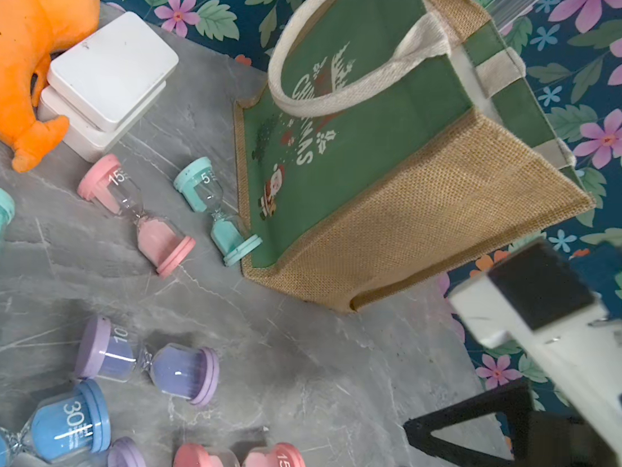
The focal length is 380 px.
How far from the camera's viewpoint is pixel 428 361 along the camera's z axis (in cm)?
58.8

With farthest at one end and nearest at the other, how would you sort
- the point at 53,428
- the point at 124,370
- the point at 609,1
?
1. the point at 609,1
2. the point at 124,370
3. the point at 53,428

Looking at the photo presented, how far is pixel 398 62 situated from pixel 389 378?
34.8cm

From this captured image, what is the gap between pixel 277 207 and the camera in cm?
41.1

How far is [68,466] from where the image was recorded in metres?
0.20

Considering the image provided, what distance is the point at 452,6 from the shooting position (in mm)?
479

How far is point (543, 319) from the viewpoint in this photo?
191mm

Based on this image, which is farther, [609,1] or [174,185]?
[609,1]

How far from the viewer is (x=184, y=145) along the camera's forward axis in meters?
0.42

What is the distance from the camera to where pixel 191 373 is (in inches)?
10.48

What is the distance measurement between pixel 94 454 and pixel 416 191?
0.982 ft

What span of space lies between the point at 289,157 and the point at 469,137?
171 mm

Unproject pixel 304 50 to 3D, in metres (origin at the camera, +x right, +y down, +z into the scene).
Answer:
(-0.013, -0.178, 0.429)

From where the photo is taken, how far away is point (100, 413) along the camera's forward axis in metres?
0.20

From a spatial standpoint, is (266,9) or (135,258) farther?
(266,9)

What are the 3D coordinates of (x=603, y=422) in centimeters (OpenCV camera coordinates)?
(11.3, 7.3, 18.3)

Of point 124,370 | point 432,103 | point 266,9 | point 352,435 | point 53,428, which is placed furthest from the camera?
point 266,9

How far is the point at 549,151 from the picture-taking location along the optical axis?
1.402 feet

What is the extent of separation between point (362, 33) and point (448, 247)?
0.20 m

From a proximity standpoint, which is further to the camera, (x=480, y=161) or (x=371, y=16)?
(x=371, y=16)

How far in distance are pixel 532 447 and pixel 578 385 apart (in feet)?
0.10

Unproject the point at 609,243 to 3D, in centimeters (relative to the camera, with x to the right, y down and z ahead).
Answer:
(39.9, 2.0, 66.2)

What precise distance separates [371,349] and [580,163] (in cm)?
41.9
